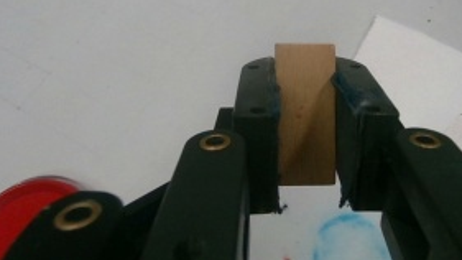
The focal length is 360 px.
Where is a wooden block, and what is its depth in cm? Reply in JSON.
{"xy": [306, 112], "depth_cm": 10.1}
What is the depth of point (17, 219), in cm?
20.1
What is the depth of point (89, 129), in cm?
23.3
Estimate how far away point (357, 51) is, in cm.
24.2
